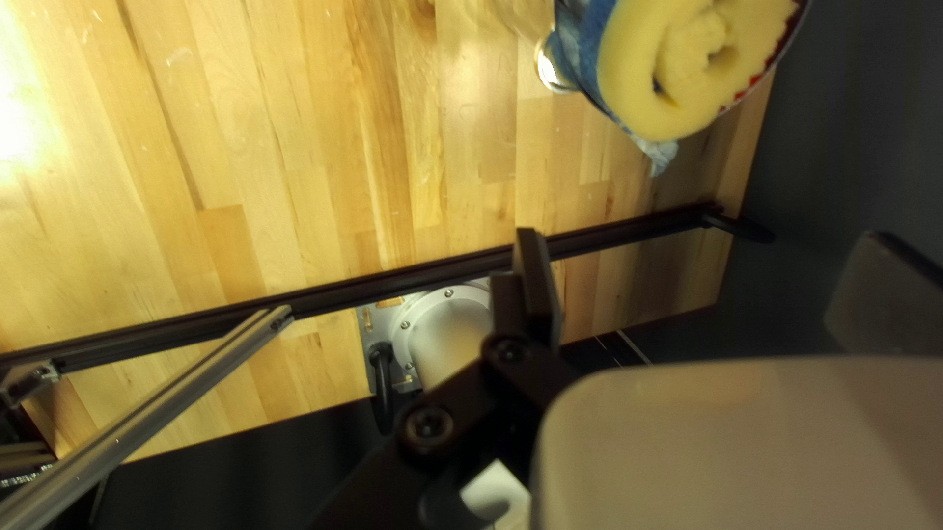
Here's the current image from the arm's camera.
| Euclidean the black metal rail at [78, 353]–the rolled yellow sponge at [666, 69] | 49 cm |
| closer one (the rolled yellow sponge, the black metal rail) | the rolled yellow sponge |
